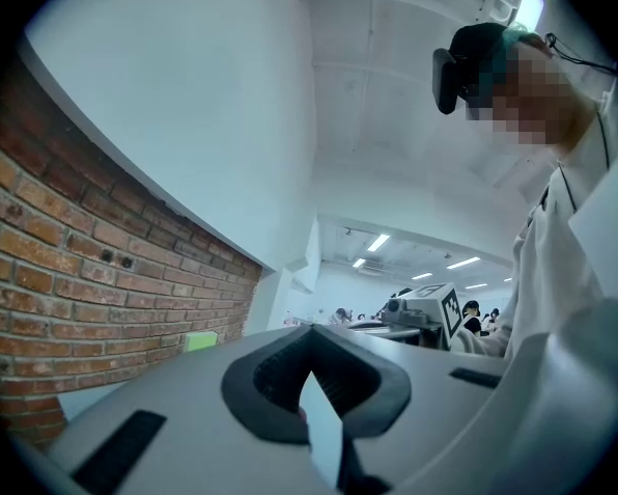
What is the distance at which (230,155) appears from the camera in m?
0.532

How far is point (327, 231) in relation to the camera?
4270 mm

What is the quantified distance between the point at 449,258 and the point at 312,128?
5.053 m

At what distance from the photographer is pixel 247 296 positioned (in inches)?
47.27

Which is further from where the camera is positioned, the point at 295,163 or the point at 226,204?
the point at 295,163

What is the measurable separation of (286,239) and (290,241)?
44mm

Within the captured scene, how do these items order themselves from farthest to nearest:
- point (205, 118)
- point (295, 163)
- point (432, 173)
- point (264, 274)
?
point (432, 173) → point (264, 274) → point (295, 163) → point (205, 118)

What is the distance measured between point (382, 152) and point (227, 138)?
2.149 metres

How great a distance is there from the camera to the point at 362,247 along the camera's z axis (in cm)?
471.4

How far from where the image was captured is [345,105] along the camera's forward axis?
1322 millimetres

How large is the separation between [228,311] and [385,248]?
4519 millimetres

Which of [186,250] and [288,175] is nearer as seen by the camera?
[186,250]

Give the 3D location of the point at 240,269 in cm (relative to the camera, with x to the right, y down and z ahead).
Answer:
(-47.6, 15.0, 103.0)

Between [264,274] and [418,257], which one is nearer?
[264,274]

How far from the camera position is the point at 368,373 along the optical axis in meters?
0.059

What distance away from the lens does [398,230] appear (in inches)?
61.31

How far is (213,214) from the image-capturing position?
0.529 meters

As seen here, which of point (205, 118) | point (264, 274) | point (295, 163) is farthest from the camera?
point (264, 274)

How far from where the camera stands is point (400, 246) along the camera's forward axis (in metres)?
4.112

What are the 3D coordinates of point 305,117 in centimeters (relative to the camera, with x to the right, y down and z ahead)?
(-3.5, -118.8, 120.5)

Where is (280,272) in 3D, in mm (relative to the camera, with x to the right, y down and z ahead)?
(-256, 224, 1388)

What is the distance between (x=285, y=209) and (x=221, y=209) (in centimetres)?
74.3

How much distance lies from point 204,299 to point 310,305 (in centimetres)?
530.3
